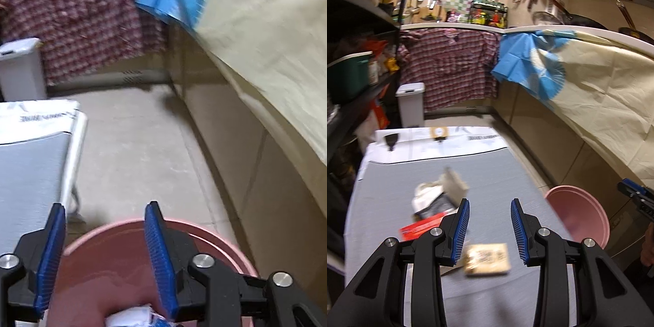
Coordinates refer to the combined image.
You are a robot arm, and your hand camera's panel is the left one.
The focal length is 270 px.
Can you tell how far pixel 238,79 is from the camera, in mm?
It's roughly 370 millimetres from the lens.
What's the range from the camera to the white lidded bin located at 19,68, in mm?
971 millimetres, roughly.
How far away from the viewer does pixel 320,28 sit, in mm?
I'd say 193 millimetres.
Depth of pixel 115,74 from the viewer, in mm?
Approximately 1339 millimetres.
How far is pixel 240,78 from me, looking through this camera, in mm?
Estimated at 360 millimetres.
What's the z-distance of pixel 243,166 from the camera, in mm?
Its depth is about 547 millimetres.
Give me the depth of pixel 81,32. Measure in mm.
Estimated at 1124 millimetres.
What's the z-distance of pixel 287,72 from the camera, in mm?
Depth: 249 millimetres.
